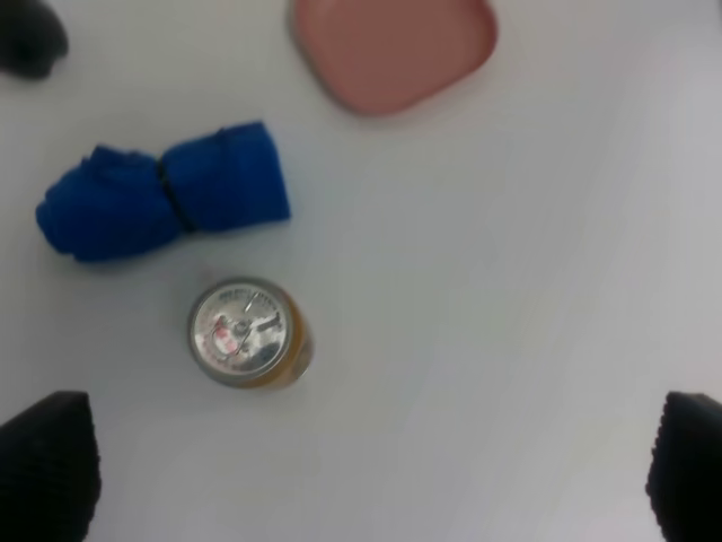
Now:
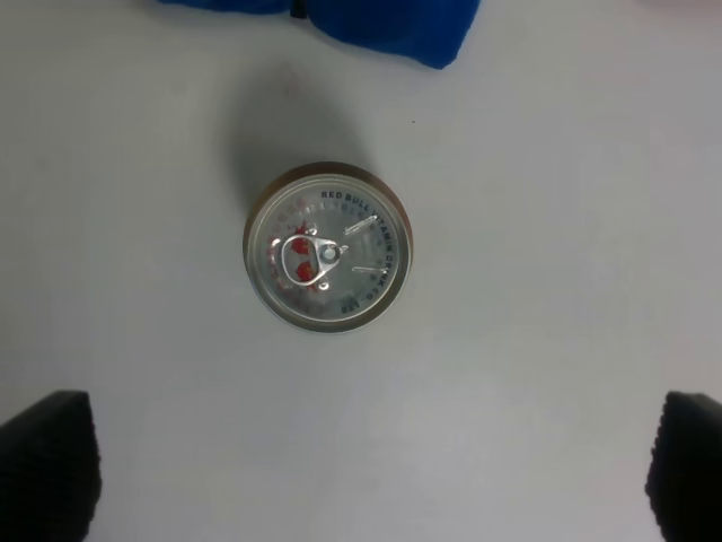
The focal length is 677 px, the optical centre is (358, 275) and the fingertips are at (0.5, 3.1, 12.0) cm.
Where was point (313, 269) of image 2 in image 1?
[235, 342]
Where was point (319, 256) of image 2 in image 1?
[235, 333]
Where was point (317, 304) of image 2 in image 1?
[246, 362]
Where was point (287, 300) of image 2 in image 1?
[226, 367]
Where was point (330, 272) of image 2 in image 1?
[246, 339]
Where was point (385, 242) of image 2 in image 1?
[270, 305]
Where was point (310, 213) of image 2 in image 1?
[219, 311]
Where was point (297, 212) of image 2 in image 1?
[211, 314]
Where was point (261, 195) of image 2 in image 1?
[189, 318]
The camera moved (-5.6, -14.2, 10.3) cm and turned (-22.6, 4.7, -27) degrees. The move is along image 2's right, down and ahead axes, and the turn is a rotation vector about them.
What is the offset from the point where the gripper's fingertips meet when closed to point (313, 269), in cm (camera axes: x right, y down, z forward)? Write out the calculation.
Match in image 1: (235, 342)
Lens distortion: small
Corrected for the turn = (235, 342) rotated by (22.6, -4.7, 27) degrees = (216, -6)
Parallax in y = -6 - 269 = -275 px
Pixels from centre = -6 - 275 = -281 px
Depth = (focal length * move down - pixels from centre * move ahead) / parallax = (677 * (-14.2) - (-281) * 10.3) / (-275) = (-9613.4 - (-2894.3)) / (-275) = -6719.1 / (-275) = 24.4 cm
Right of the camera = (x - centre x) * depth / focal length = (313 - 358) * 24.4 / 677 = -1.6 cm
Down from the camera = (y - centre y) * depth / focal length = (269 - 275) * 24.4 / 677 = -0.2 cm
From the fingertips = (right, down, depth) - fingertips = (-1.6, -0.2, 24.4) - (0.5, 3.1, 12.0) = (-2.1, -3.3, 12.4) cm
Between the fingers? no
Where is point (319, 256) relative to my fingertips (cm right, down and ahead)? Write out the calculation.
Match in image 1: (235, 333)
Lens distortion: small
Corrected for the turn = (235, 333) rotated by (22.6, -4.7, 27) degrees = (220, -16)
Parallax in y = -16 - 256 = -272 px
Pixels from centre = -16 - 275 = -291 px
Depth = (focal length * move down - pixels from centre * move ahead) / parallax = (677 * (-14.2) - (-291) * 10.3) / (-272) = (-9613.4 - (-2997.3)) / (-272) = -6616.1 / (-272) = 24.3 cm
Right of the camera = (x - centre x) * depth / focal length = (319 - 358) * 24.3 / 677 = -1.4 cm
Down from the camera = (y - centre y) * depth / focal length = (256 - 275) * 24.3 / 677 = -0.7 cm
From the fingertips = (right, down, depth) - fingertips = (-1.4, -0.7, 24.3) - (0.5, 3.1, 12.0) = (-1.9, -3.8, 12.3) cm
Between the fingers? no
